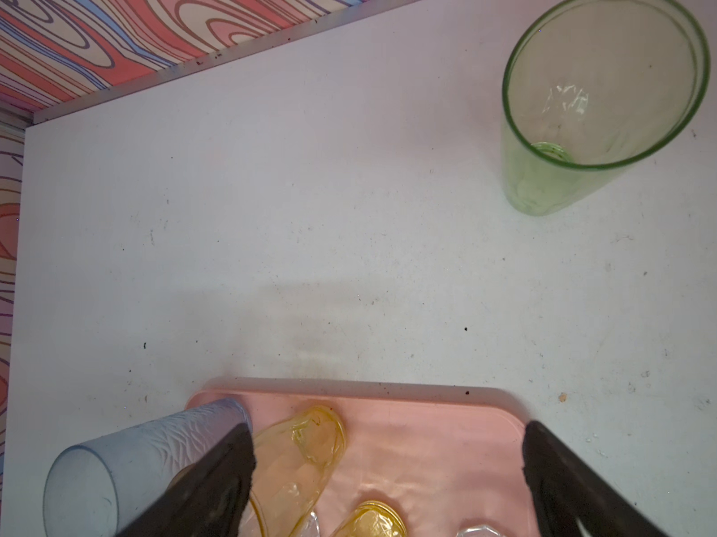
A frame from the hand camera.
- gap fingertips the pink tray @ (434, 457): 225 mm.
